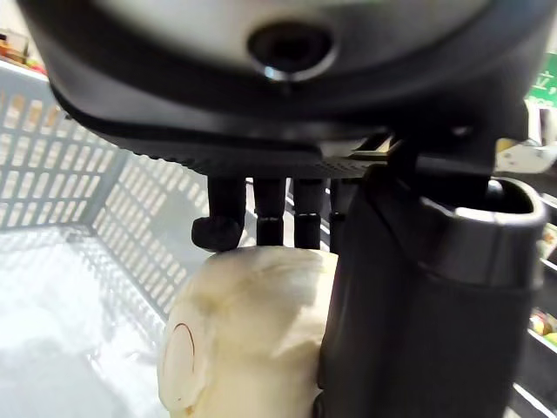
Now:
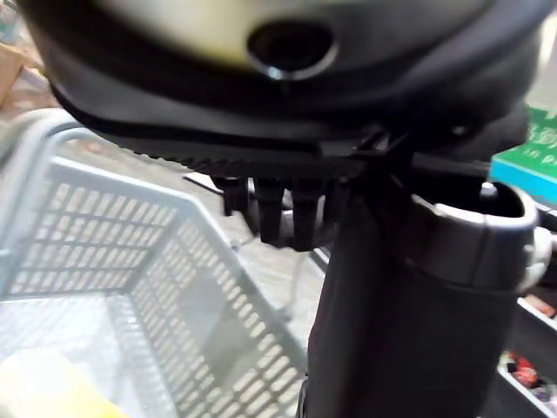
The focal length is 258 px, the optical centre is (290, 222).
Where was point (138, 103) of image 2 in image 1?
on the gripper
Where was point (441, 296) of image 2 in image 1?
on the gripper
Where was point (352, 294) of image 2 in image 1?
on the gripper
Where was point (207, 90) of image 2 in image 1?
on the gripper
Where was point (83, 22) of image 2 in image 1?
on the gripper
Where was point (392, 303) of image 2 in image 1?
on the gripper
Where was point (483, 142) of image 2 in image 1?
on the gripper
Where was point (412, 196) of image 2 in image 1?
on the gripper
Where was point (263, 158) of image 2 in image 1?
on the gripper
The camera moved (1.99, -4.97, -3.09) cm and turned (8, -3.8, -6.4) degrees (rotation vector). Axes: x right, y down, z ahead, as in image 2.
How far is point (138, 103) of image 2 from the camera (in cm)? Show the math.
Same point in image 1: it moves with the camera, so can't triangulate
Depth by eye ≈ 5.0 cm
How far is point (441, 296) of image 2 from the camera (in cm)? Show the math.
Same point in image 1: it moves with the camera, so can't triangulate
Depth by eye ≈ 4.9 cm
